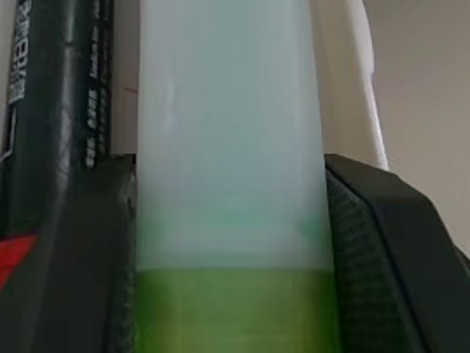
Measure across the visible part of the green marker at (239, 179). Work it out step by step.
Physical span ≈ 2.5 cm
Edges: (138, 179), (324, 179)
Span in the image = 324 − 138 = 186 px
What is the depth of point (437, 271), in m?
0.07
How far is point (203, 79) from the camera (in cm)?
9.9
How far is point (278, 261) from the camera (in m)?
0.08
